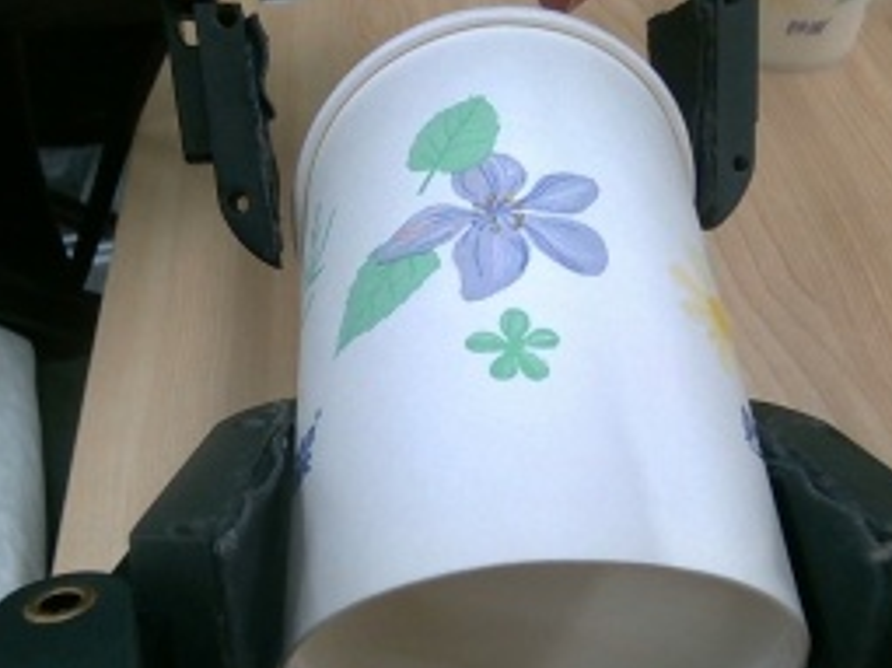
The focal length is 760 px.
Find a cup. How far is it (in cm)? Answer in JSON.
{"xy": [519, 400], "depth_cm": 6.9}
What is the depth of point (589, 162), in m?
0.086
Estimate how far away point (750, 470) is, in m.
0.075
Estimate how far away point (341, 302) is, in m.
0.085
